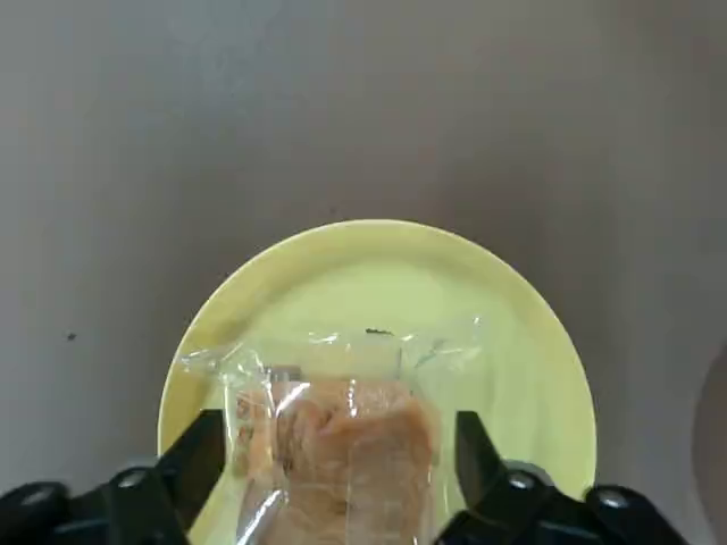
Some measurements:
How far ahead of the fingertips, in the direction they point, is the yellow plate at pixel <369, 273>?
5.5 cm
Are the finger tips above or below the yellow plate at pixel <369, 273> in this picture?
Below
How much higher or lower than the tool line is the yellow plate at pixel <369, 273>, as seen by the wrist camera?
Up 4.7 cm
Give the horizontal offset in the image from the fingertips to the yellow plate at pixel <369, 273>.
Right 0.9 cm
